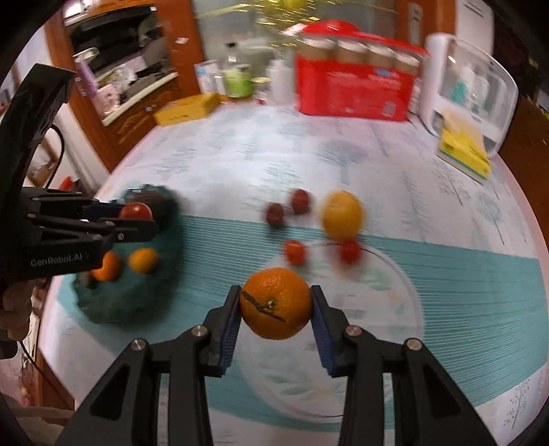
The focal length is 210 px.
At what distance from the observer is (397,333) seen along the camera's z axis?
0.175m

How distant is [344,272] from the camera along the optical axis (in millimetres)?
221

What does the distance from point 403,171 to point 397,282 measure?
0.681 feet

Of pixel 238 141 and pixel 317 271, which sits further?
pixel 238 141

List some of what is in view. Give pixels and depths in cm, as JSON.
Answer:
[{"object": "orange", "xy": [275, 302], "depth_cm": 9.4}]

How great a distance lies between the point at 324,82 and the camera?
0.340 metres

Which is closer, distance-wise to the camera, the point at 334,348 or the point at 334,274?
the point at 334,348

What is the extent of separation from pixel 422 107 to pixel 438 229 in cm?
38.5

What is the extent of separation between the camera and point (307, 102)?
39.8 centimetres

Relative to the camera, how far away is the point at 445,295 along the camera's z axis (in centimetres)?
18.5

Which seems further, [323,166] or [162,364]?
[323,166]

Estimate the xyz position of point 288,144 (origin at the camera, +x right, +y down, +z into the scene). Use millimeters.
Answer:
(23, -170, 363)

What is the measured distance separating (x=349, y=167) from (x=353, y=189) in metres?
0.052

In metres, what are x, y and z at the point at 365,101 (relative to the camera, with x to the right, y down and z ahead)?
(0.202, -0.302, 0.366)

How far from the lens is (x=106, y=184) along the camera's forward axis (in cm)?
38.9

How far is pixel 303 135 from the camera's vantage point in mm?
379

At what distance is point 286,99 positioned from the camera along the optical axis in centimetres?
47.5

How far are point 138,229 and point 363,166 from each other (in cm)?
32.8
